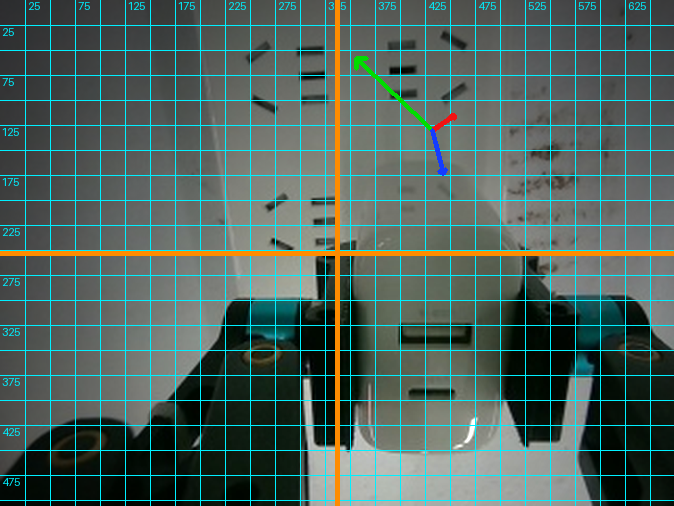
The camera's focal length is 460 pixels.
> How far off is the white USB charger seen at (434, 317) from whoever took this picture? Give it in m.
around 0.084 meters
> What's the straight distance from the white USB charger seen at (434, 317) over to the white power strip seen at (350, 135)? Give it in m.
around 0.068 meters
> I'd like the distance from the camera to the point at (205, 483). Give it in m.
around 0.050 meters
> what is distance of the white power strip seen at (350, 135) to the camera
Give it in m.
around 0.132 meters
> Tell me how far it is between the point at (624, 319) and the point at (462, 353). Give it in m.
around 0.031 meters
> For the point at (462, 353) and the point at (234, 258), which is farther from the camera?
the point at (234, 258)
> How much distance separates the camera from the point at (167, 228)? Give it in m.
around 0.176 meters
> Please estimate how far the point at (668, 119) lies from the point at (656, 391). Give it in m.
around 0.133 meters
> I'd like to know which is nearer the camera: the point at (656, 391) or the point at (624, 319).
the point at (656, 391)
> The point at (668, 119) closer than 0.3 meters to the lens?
yes
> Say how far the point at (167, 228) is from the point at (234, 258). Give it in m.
around 0.044 meters
